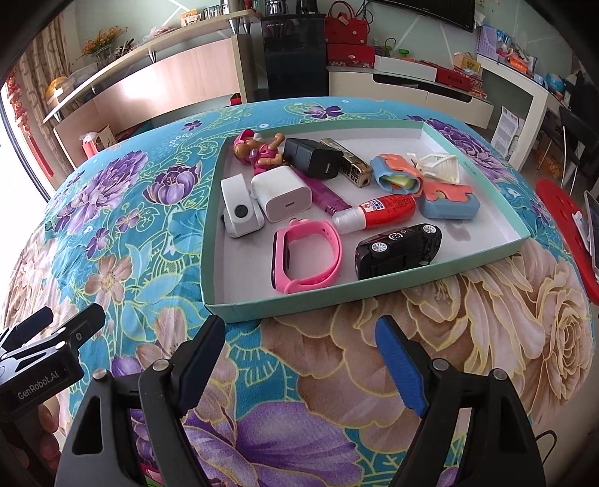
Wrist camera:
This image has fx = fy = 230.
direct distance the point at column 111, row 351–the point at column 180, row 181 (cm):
21.9
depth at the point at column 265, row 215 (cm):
20.1
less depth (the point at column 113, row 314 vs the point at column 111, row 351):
point at column 111, row 351
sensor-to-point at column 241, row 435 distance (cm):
10.5
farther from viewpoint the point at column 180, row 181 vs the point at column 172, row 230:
point at column 180, row 181
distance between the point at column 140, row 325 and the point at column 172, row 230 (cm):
10.1
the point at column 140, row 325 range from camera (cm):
15.0
